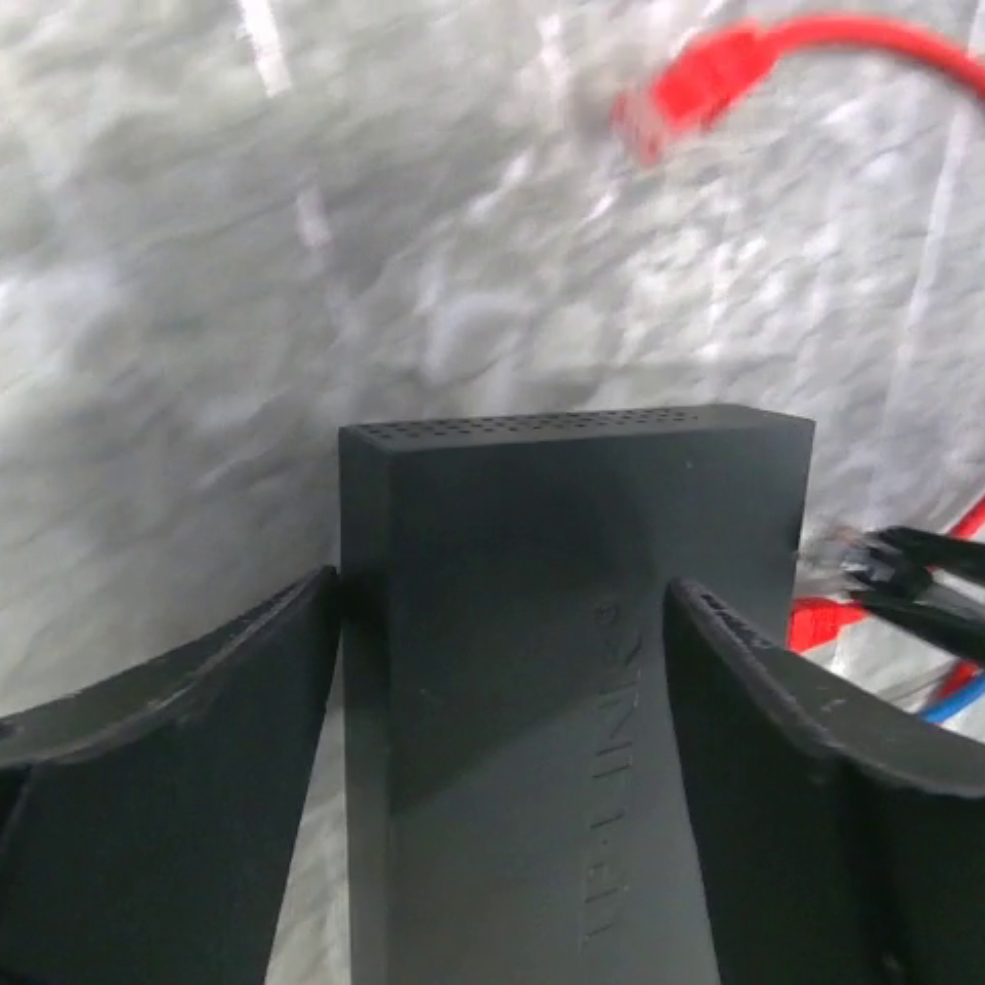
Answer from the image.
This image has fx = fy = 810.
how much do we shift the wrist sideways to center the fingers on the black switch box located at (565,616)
Best guess: 0.012 meters right.

